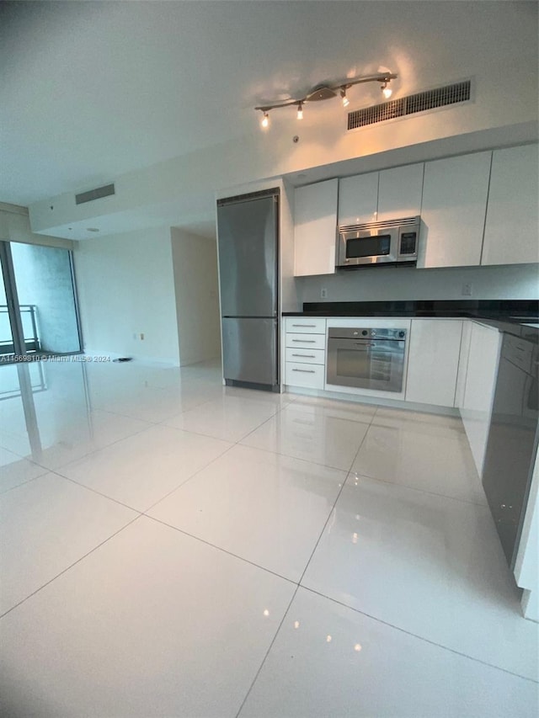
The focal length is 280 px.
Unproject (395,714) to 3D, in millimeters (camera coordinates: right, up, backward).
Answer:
(286, -807, -634)

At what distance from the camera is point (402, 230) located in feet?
8.00

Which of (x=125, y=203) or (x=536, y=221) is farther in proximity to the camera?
(x=125, y=203)

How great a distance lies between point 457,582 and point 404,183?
277cm

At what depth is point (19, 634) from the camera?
2.60 ft

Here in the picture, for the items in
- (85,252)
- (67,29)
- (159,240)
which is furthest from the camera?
(85,252)

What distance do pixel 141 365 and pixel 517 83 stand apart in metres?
4.99

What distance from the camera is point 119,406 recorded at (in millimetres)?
2684

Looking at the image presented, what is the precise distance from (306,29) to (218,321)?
4108 mm

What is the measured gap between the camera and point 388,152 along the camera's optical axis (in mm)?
2178

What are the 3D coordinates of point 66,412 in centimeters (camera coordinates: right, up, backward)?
(-183, -48, -251)

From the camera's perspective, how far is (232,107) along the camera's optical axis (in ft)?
7.29

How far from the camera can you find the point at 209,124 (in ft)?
8.00

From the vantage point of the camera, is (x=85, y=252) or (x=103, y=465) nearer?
(x=103, y=465)

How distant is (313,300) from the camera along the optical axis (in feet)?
10.7

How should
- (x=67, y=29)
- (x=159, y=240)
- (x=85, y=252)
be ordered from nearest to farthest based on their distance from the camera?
(x=67, y=29) < (x=159, y=240) < (x=85, y=252)

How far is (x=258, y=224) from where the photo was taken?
9.12ft

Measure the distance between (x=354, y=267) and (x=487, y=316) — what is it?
1.31 metres

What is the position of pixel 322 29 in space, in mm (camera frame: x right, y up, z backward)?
(307, 1893, -1601)

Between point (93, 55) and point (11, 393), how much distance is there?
318cm

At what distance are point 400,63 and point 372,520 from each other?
107 inches

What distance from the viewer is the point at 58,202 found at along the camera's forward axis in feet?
13.5
